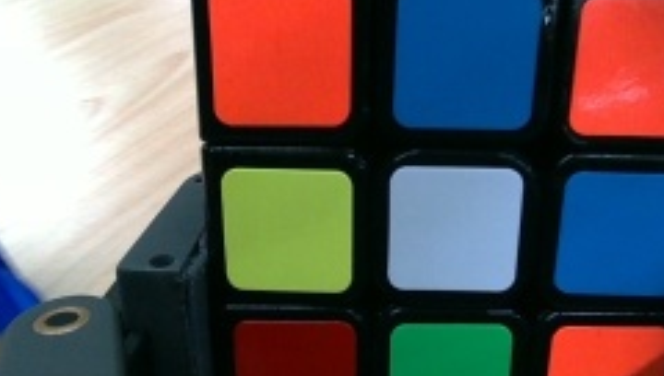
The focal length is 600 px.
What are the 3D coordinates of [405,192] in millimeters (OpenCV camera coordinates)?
(9, 1, 74)

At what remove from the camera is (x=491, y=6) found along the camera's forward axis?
0.223 feet

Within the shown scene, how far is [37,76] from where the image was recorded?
287mm

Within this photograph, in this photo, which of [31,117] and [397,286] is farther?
[31,117]

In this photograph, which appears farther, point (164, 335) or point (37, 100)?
point (37, 100)

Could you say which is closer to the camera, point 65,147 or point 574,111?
point 574,111

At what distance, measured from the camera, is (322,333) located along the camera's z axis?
0.08m

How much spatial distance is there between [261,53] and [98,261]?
0.16 m

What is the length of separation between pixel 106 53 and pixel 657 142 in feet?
0.92

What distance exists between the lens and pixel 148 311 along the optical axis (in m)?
0.07

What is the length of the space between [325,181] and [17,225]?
7.36 inches

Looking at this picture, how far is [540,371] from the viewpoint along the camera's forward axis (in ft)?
0.26

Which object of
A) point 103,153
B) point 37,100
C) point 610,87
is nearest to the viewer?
point 610,87

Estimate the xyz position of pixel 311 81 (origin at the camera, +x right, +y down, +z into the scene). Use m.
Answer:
(-0.002, -0.013, 0.072)

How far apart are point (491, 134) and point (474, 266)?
1.7 centimetres

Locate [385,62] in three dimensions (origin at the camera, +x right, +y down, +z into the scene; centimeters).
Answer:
(0.6, -1.5, 7.1)

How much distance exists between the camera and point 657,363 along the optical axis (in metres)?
0.08

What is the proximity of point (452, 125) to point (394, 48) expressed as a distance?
0.01 m

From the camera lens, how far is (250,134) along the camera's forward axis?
0.245 ft

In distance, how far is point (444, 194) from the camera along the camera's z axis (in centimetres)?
7.4

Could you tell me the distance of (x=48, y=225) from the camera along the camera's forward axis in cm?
22.3

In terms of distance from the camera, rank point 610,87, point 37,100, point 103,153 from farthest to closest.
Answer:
point 37,100 → point 103,153 → point 610,87

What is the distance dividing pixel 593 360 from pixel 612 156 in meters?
0.03
